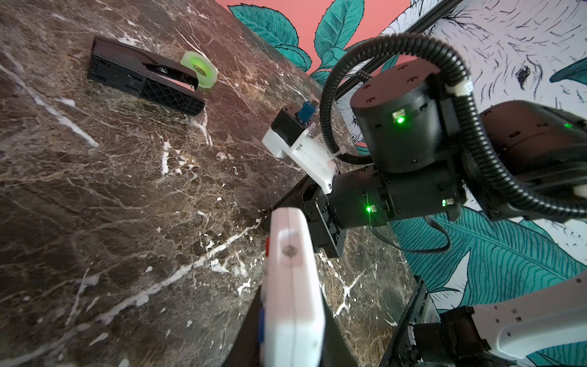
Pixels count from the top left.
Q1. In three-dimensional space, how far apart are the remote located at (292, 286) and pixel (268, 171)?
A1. approx. 11.2 in

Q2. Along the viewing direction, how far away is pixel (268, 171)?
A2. approx. 13.2 in

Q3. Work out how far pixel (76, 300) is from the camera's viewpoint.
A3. approx. 5.2 in

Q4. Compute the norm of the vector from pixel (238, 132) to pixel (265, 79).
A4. approx. 8.0 in

